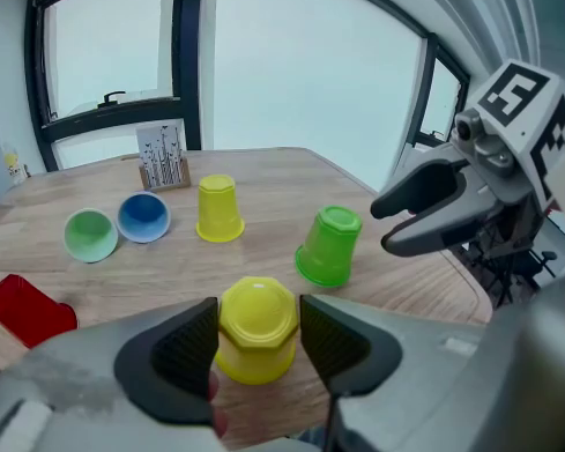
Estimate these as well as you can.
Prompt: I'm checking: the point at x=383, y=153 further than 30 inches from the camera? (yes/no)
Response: yes

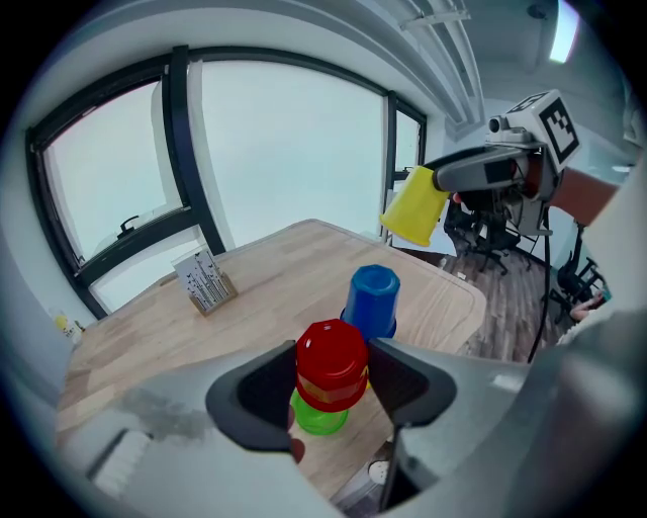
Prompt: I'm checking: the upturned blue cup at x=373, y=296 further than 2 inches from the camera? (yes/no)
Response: yes

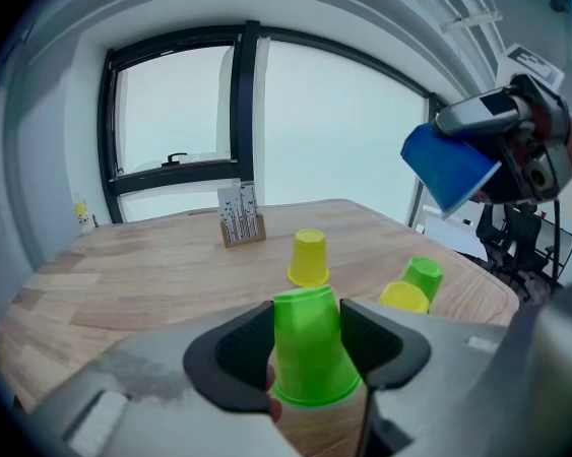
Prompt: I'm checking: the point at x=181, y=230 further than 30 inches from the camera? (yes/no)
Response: no

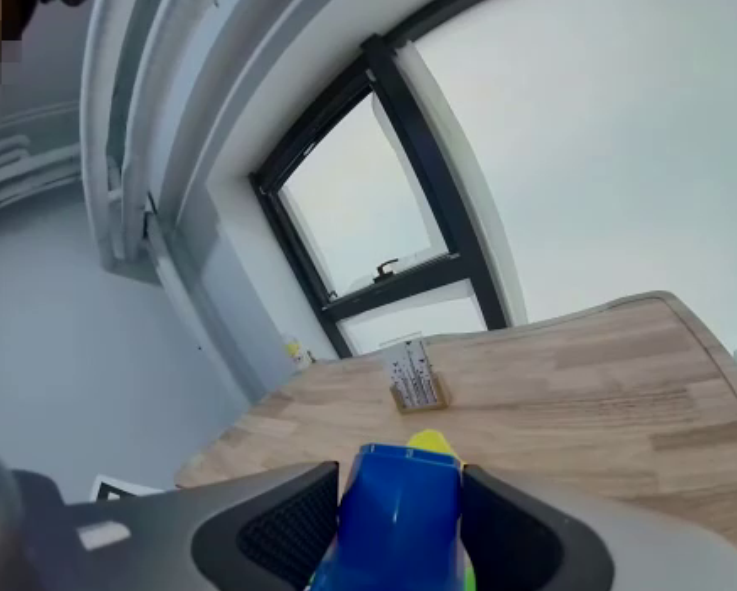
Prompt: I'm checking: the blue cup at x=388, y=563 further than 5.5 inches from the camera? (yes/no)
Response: no

